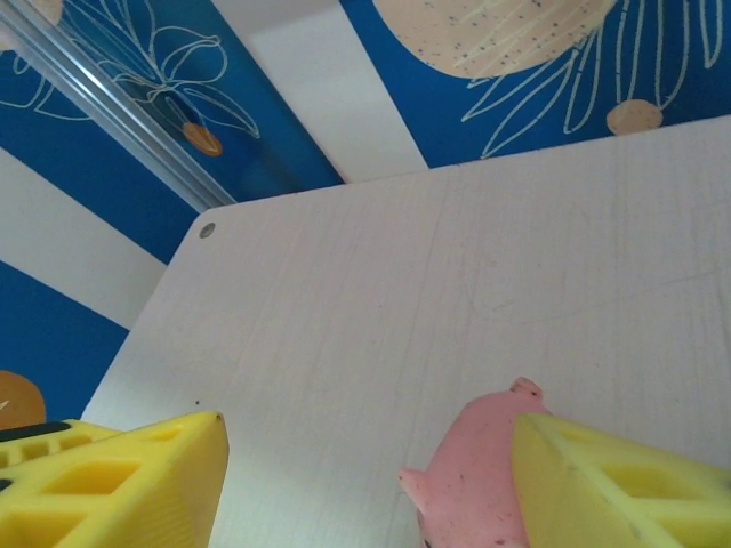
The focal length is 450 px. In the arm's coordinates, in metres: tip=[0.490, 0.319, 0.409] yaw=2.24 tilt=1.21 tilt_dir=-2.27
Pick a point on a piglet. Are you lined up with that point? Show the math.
Piglet: at (465, 501)
Spot straight below the gripper: (442, 484)
Gap right in the image ≈ 0.014 m
Gap up in the image ≈ -0.011 m
Image right, in the arm's axes = (cos(yaw), sin(yaw)) = (cos(2.24), sin(2.24)) = (-0.620, 0.784)
Image up, in the arm's axes = (-sin(yaw), cos(yaw)) = (-0.784, -0.620)
Move = gap right × image right + gap up × image up = 0.014 × (-0.620, 0.784) + (-0.011) × (-0.784, -0.620) = (0.000, 0.018) m
New position = tip + move = (0.490, 0.319) + (0.000, 0.018) = (0.490, 0.337) m
Length of the move = √(0.000² + 0.018²) = 0.018 m
Lined up (within 0.02 m)? 0.018 < 0.02, so yes
